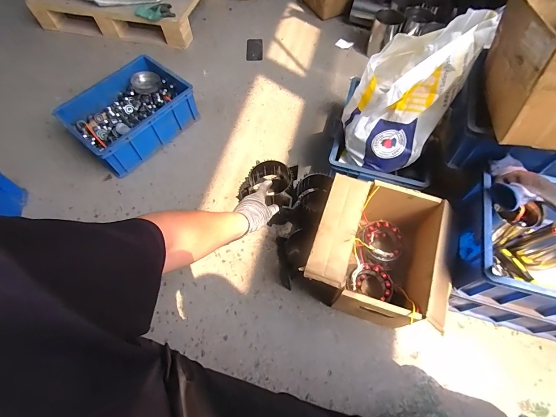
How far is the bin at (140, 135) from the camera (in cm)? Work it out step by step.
Opposite edges: (84, 146), (177, 75)
Actual size ~ 42.7 cm
Apparent size = sqrt((177 - 84)**2 + (146 - 75)**2) = 117 px
Focal length ~ 300 px
Depth = focal length * actual size / apparent size = 300 * 42.7 / 117 = 109.5 cm
